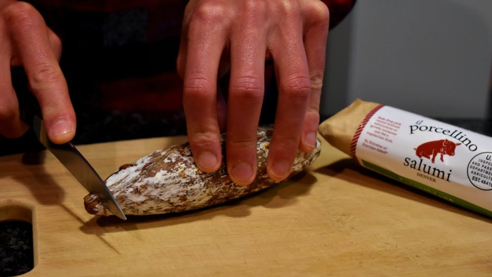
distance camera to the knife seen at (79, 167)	435mm.
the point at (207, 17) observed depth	438mm.
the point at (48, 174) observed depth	496mm.
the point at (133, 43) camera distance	596mm.
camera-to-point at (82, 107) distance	627mm.
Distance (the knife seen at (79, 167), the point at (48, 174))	71mm.
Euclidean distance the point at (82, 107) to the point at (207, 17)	225mm.
